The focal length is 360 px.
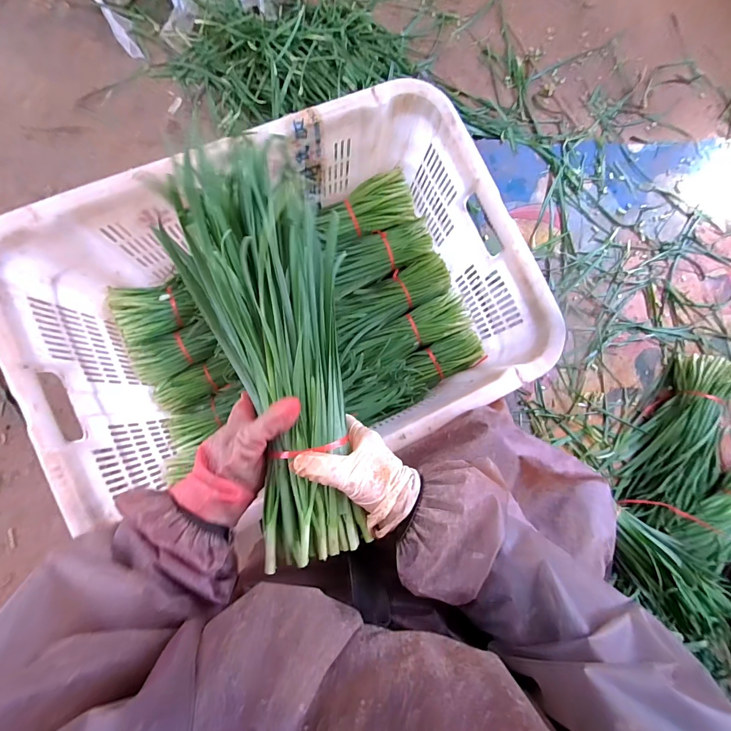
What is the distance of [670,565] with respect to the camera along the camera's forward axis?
0.761 metres

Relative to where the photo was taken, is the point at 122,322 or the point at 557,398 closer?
the point at 122,322

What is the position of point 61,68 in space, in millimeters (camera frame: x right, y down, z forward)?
(-736, -718, 867)

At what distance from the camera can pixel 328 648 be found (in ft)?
0.697

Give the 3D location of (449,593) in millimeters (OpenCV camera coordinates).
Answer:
(64, 175, 275)

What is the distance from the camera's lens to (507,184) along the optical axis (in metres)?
0.934

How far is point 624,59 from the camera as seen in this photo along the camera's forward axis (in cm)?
113.3

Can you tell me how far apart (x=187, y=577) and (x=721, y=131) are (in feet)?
6.054

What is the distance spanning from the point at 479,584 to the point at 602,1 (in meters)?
1.774

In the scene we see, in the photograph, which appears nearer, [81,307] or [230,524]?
[230,524]

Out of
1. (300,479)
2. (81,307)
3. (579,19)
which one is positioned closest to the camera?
(300,479)

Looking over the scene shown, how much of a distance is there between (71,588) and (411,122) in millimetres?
698

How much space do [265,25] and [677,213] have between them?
1.268 metres

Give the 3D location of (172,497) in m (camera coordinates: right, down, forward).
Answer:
(-0.165, 0.113, 0.306)

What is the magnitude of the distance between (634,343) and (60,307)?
1.274 metres

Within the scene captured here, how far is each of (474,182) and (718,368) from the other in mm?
854

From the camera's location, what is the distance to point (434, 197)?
653 mm

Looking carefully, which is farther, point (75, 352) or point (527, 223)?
point (527, 223)

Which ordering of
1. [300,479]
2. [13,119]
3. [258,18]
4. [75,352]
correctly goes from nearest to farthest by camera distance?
1. [300,479]
2. [75,352]
3. [13,119]
4. [258,18]

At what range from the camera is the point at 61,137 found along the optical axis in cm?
85.6

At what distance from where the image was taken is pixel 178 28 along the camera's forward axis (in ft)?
2.963

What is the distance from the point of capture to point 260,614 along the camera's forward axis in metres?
0.225

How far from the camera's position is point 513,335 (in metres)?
0.599
